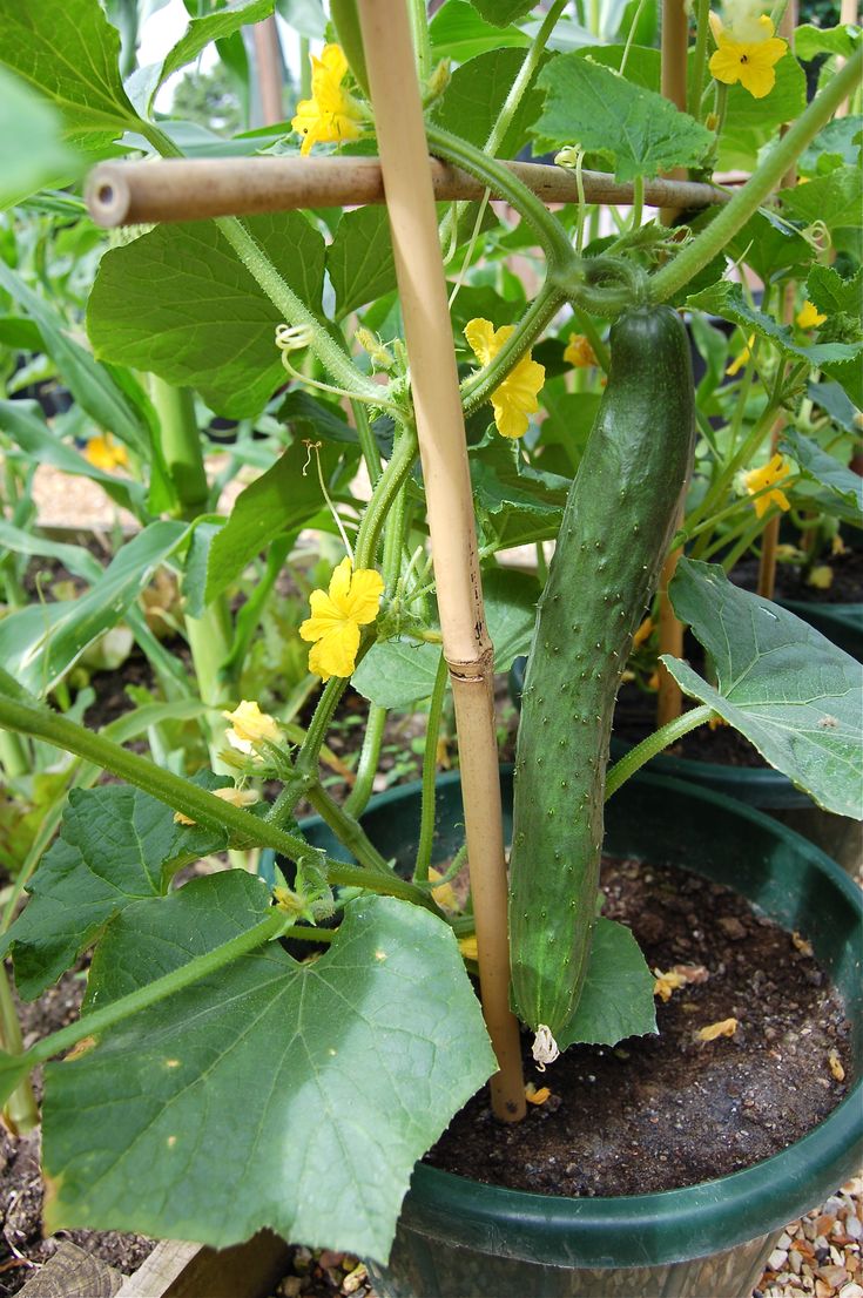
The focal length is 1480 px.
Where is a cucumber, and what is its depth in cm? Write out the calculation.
Pixel: (593, 654)
Edges: (546, 1054), (655, 306)
Size in pixels = √((655 - 546)² + (1054 - 306)²) = 756 px
Actual size ≈ 30.9 cm
Distance from the camera = focal length × actual size / size in pixels = 1480 × 30.9 / 756 = 60.5 cm
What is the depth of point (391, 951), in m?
0.571
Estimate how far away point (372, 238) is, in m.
0.708
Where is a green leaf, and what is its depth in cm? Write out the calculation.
Pixel: (265, 1077)
Edges: (47, 1160), (476, 1000)
Size in pixels = √((476 - 47)² + (1160 - 1000)²) = 458 px
Actual size ≈ 16.6 cm
Distance from the camera = focal length × actual size / size in pixels = 1480 × 16.6 / 458 = 53.6 cm
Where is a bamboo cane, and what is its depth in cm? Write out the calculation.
Pixel: (324, 188)
Edges: (86, 194), (725, 194)
Size in pixels = 725 - 86 = 639 px
Actual size ≈ 20.3 cm
Distance from the camera = focal length × actual size / size in pixels = 1480 × 20.3 / 639 = 47.0 cm
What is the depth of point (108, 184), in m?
0.437
